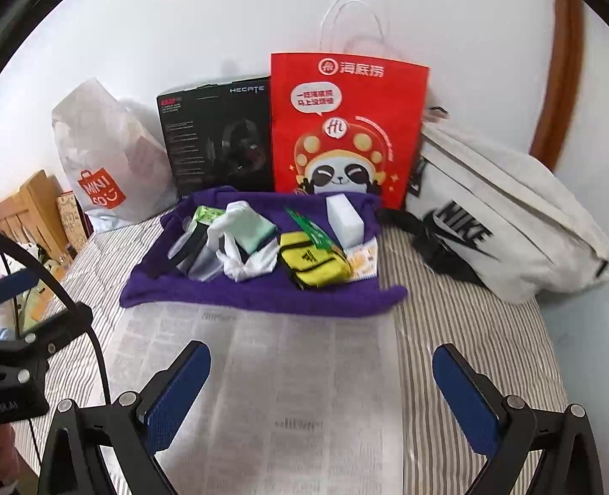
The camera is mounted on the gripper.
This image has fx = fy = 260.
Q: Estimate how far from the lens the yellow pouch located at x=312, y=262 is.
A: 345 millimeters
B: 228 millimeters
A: A
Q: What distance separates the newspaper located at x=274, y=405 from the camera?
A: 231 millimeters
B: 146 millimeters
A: A
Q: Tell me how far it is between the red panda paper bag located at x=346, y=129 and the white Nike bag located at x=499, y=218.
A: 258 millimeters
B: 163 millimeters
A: A
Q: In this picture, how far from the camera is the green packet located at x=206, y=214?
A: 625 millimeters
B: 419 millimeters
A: B
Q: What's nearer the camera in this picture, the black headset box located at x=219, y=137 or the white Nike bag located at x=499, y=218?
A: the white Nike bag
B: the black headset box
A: A
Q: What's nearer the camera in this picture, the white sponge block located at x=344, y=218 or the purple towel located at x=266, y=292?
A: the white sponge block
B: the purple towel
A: B
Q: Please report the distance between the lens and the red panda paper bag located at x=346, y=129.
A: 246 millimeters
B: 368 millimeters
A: B
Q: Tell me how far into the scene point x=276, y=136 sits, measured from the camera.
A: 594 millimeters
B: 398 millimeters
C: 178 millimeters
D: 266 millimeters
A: B
